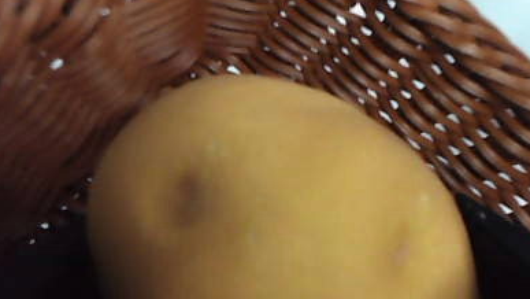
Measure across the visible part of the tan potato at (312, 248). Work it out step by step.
Physical span ≈ 6.3 cm
Edges: (92, 248), (467, 248)
Span in the image = 467 − 92 = 375 px
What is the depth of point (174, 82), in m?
0.242
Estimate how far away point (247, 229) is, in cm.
8.9
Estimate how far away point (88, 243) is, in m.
0.108
